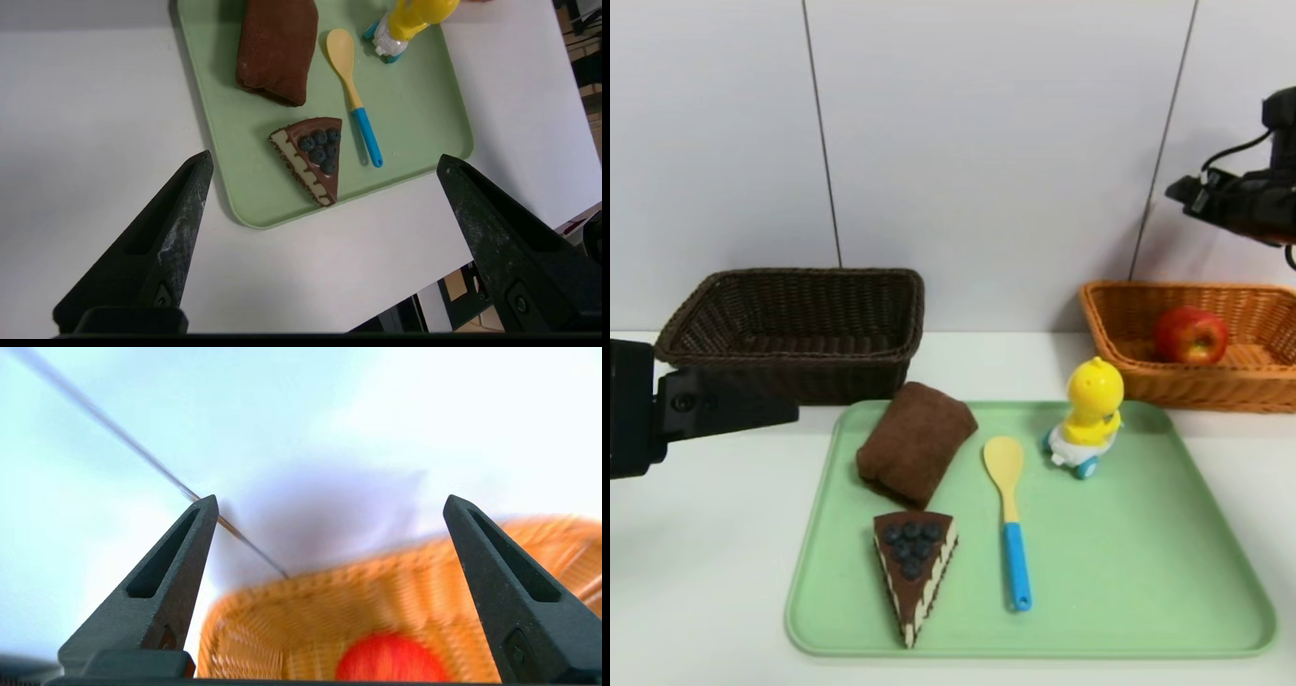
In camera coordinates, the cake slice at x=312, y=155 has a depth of 29.7 cm.
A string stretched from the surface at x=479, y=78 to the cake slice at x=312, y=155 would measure 38.4 cm.
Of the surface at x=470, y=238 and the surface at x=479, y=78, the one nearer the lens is the surface at x=470, y=238.
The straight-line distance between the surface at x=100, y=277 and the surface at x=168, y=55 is 28.8 cm.
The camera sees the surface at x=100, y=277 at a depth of 6.7 cm.
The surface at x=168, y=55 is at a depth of 30.3 cm.
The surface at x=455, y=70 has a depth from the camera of 48.4 cm.
